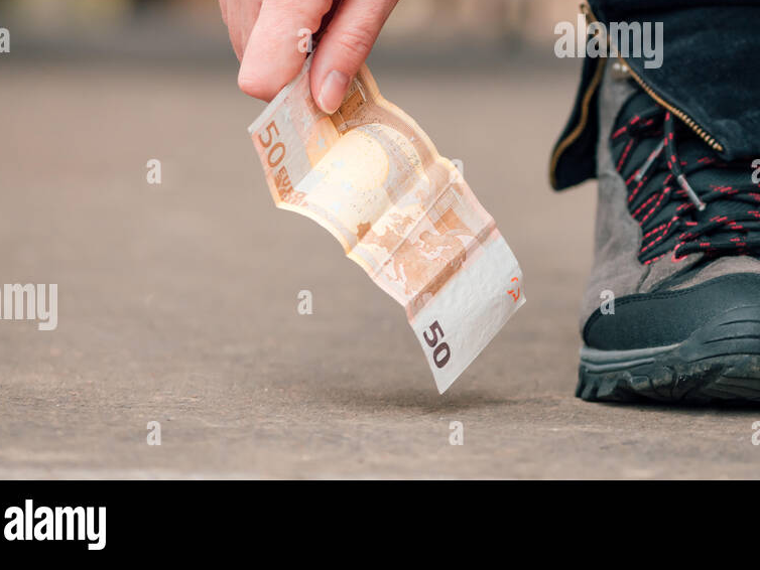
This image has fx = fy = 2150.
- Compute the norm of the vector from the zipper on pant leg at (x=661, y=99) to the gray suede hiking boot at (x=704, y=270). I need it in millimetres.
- 79 mm.
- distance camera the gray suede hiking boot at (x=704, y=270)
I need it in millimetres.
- 881 mm.
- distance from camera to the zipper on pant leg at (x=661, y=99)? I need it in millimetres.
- 914 mm.
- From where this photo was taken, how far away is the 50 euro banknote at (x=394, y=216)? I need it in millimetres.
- 884 mm.
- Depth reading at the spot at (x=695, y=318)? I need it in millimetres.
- 859 mm.
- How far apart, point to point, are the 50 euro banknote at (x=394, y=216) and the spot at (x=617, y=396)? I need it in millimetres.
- 118 mm.
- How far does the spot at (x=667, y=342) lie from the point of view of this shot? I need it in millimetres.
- 864 mm.
